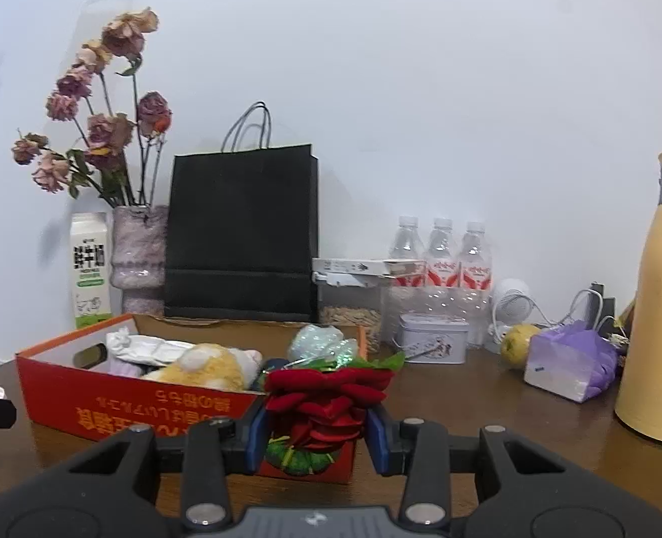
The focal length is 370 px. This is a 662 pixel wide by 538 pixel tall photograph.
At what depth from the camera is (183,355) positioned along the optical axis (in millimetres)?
266

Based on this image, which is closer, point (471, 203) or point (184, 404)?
point (184, 404)

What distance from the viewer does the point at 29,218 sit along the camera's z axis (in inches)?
28.64

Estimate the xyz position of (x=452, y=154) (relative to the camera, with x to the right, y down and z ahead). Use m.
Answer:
(0.223, -0.215, 0.643)

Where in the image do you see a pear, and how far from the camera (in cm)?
[520, 346], 47.5 cm

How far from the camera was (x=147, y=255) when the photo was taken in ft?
1.92

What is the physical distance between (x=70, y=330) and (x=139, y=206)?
16.61 inches

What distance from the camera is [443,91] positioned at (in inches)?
25.07

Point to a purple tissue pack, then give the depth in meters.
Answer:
(570, 366), 0.383 meters

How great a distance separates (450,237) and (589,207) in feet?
1.07

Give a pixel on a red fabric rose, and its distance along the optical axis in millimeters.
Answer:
[324, 401], 122 millimeters

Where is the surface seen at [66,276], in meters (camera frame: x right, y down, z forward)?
(-0.625, -0.003, 0.725)

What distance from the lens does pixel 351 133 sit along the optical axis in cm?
65.8

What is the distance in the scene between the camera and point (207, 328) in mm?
465

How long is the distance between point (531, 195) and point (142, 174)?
0.70m

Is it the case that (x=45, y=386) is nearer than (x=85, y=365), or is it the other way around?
(x=45, y=386)

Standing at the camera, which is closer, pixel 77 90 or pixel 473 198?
pixel 77 90

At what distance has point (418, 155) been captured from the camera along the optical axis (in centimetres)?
64.9

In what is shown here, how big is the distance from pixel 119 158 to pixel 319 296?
0.40 m

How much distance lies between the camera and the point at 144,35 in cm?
67.4
